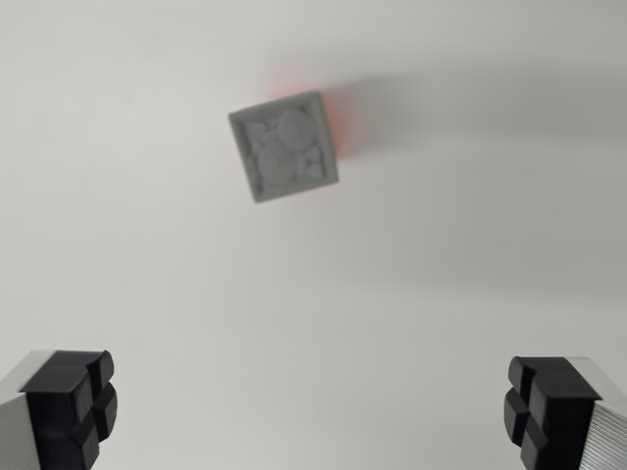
I'm trying to figure out if the surface at [78, 31] or the surface at [102, 307] is closer to the camera. Which?
a) the surface at [78, 31]
b) the surface at [102, 307]
a) the surface at [78, 31]
Is the surface at [514, 455] at less than 0.27 m from the camera?
a) No
b) Yes
a) No
What's the distance from my viewpoint to the surface at [94, 157]?
a) 0.75 m
b) 0.40 m
b) 0.40 m
Estimate the camera's range to the surface at [351, 168].
a) 0.40 m
b) 0.85 m
c) 0.19 m
a) 0.40 m
depth of the surface at [361, 419]
a) 0.16 m
b) 0.47 m
c) 0.27 m
b) 0.47 m
